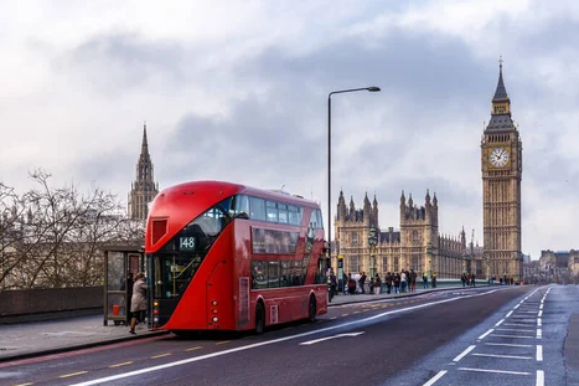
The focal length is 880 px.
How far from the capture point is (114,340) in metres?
22.1

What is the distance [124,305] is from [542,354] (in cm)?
1293

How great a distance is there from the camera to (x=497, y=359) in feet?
58.7

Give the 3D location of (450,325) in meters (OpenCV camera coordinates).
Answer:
(5.14, 4.24, 28.25)

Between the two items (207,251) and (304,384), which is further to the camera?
(207,251)

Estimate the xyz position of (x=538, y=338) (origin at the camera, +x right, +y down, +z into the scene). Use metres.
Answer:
(6.54, 3.81, 23.33)

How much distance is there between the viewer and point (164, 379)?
14.6 meters

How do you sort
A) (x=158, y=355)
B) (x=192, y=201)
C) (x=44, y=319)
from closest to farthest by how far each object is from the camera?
(x=158, y=355) → (x=192, y=201) → (x=44, y=319)

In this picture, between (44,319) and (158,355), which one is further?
(44,319)

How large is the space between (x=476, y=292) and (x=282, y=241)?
173 ft

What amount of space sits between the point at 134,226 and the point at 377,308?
1217 centimetres

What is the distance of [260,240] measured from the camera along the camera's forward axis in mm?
24174

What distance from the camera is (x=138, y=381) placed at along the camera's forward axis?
14.2 metres

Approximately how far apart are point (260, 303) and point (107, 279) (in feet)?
16.1

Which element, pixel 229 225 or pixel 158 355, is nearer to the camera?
pixel 158 355

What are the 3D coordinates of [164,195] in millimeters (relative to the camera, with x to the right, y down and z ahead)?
(-3223, 64, 22595)

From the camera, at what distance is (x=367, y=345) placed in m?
20.9

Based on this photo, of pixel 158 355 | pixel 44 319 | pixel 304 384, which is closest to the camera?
pixel 304 384

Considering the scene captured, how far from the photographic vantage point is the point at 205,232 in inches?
871

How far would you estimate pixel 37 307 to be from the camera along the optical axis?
2897 cm

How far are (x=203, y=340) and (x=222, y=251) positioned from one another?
2.61m

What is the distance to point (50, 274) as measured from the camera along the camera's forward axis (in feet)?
110

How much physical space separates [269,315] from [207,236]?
166 inches
